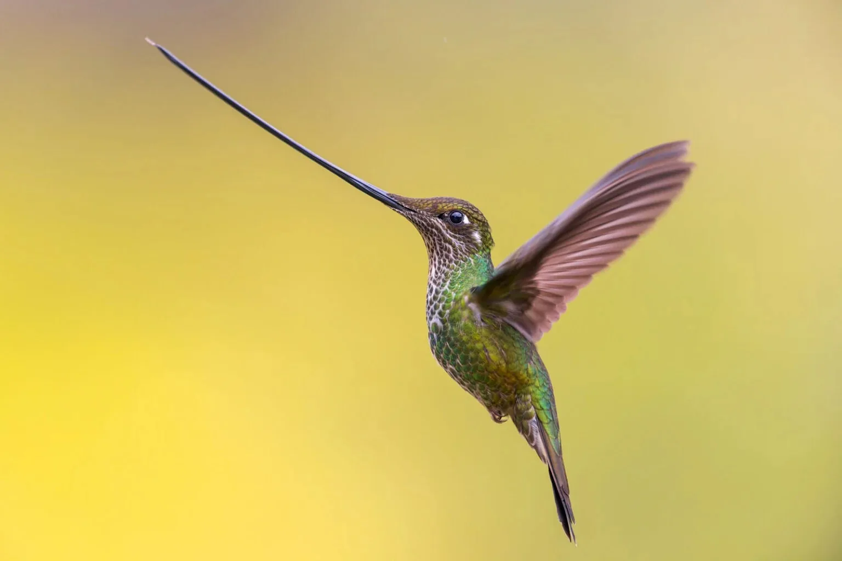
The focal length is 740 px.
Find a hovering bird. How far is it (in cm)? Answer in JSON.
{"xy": [517, 287], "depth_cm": 20.8}
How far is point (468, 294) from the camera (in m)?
0.217
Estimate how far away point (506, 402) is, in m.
0.232
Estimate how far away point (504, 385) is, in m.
0.226
